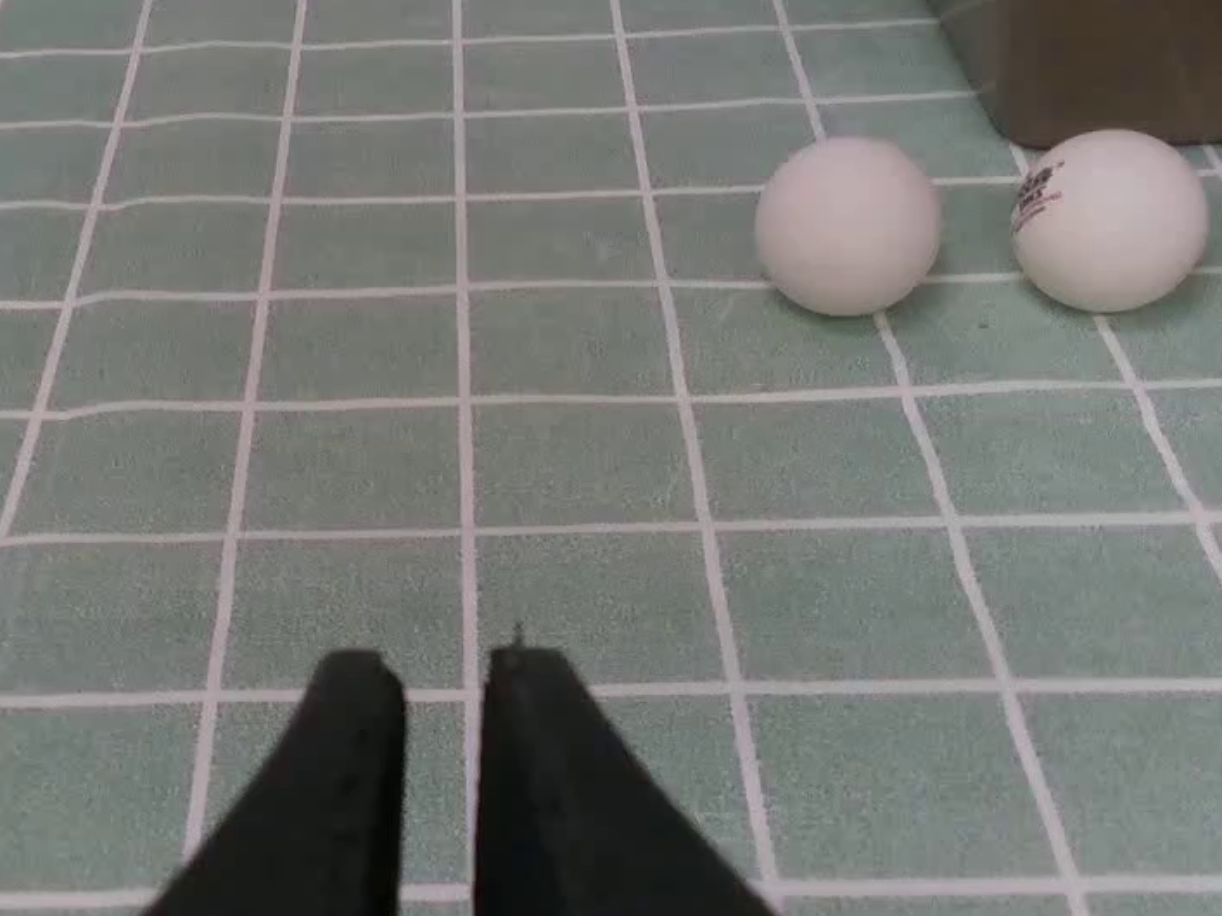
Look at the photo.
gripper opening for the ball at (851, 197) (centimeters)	3.9
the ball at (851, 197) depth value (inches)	13.4
